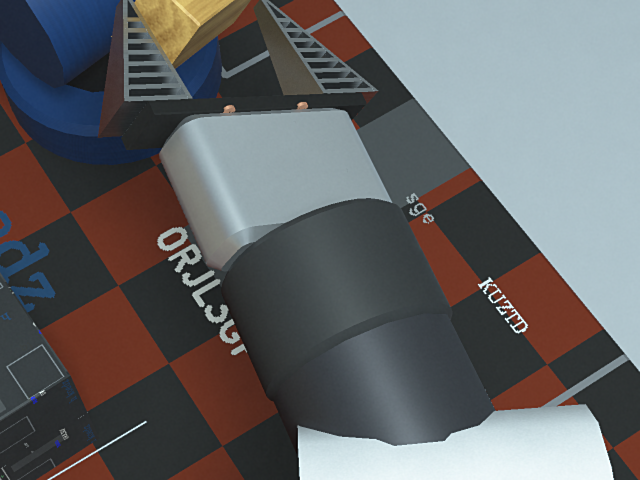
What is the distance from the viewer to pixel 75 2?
64.0cm

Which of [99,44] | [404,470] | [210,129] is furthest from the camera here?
[99,44]

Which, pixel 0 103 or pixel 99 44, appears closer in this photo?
pixel 99 44

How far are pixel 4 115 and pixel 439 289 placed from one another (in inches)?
13.85

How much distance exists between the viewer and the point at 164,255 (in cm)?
71.9

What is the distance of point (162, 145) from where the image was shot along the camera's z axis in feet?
1.683

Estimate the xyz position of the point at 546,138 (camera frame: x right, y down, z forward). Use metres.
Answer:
(0.231, -0.104, 1.472)

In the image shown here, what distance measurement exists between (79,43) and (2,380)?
15.7 cm

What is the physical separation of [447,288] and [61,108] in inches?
8.36

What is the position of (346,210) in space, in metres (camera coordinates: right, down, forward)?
(0.009, -0.010, 0.481)

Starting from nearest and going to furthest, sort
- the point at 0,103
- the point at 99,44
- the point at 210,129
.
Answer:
the point at 210,129 < the point at 99,44 < the point at 0,103

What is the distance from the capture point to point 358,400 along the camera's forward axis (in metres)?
0.458

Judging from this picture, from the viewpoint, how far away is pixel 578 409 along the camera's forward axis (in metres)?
0.469

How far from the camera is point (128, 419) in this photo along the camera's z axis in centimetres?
67.8

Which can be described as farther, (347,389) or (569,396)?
(569,396)

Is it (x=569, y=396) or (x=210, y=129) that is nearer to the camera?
(x=210, y=129)

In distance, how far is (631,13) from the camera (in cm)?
154.3

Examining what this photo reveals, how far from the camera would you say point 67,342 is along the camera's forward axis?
2.289 ft

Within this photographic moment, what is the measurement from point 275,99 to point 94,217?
229 millimetres

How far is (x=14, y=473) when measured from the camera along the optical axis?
645 millimetres

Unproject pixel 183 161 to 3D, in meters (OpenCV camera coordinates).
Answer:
(-0.047, -0.027, 0.497)

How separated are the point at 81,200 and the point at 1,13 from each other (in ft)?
0.358

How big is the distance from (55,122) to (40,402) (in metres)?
0.169
